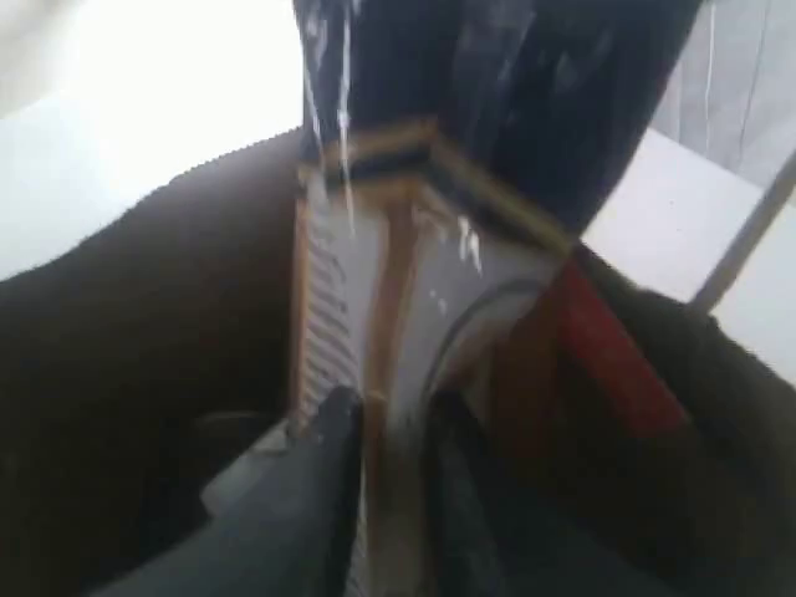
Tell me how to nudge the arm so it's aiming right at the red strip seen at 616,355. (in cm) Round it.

right by 5 centimetres, up by 1 centimetre

